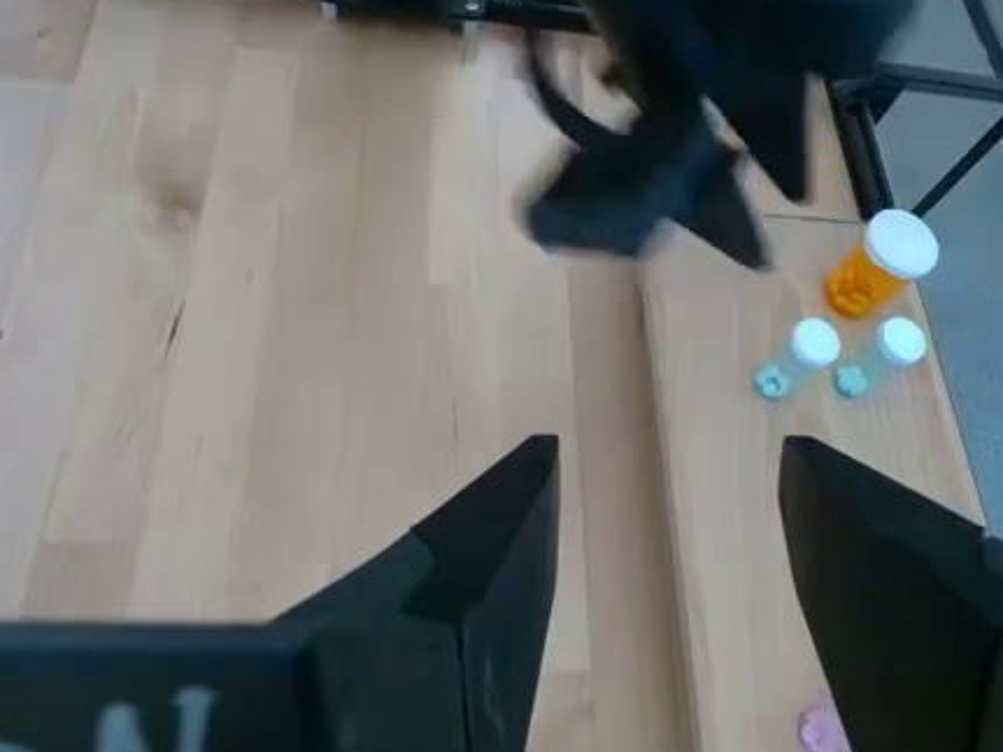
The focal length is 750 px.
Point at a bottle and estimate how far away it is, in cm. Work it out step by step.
Position in the image: (892, 257)
Endpoints: (834, 311), (923, 222)
Apparent size = √((923 − 834)² + (311 − 222)²) = 126 px
Actual size ≈ 7.7 cm
Distance = focal length × actual size / apparent size = 750 × 7.7 / 126 = 45.8 cm
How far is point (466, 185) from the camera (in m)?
0.531
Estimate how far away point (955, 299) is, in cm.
179.4
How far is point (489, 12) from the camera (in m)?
0.601
